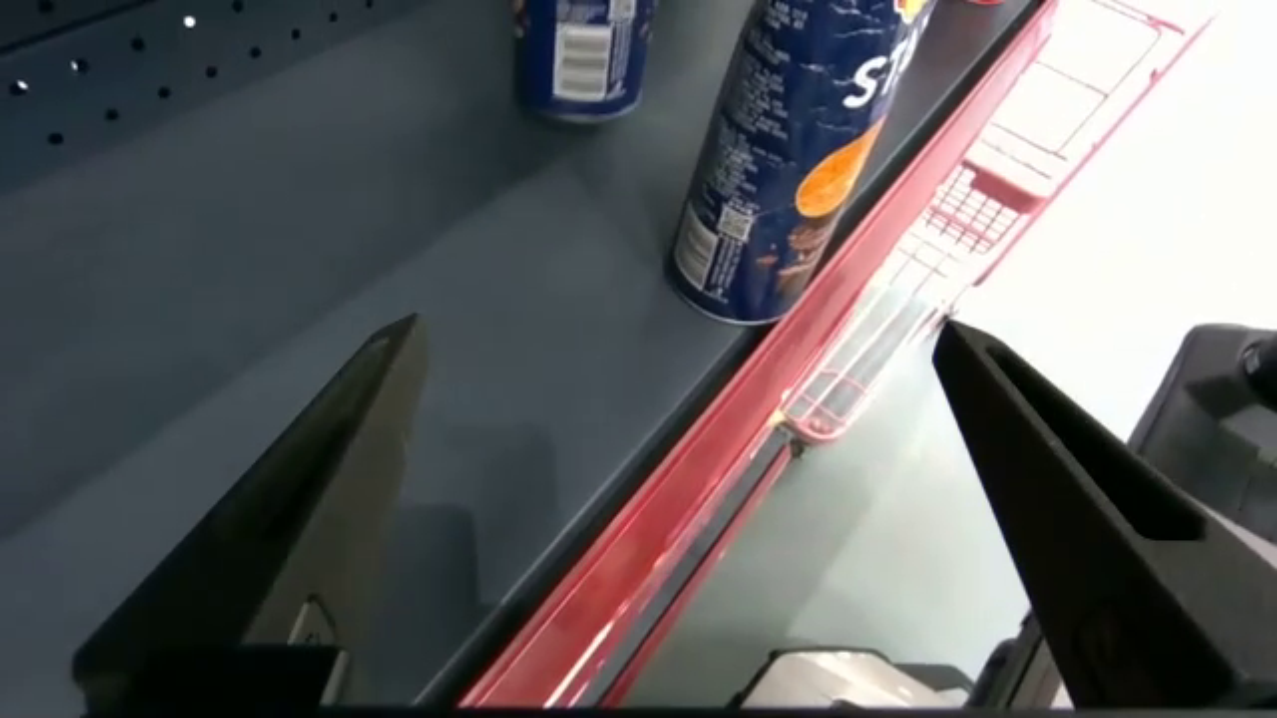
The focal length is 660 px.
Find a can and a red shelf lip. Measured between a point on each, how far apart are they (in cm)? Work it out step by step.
Can: pixel (823, 58), depth: about 20.2 cm
Red shelf lip: pixel (543, 671), depth: about 22.1 cm
Offset in the image plane: about 21.8 cm
Depth offset = 22.1 - 20.2 = 1.9 cm
Straight-line distance = sqrt(offset in the image plane^2 + depth offset^2) = sqrt(21.8^2 + 1.9^2) = 21.9 cm
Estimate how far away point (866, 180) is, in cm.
35.8
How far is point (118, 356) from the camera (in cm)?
25.0
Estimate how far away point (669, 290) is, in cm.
30.1
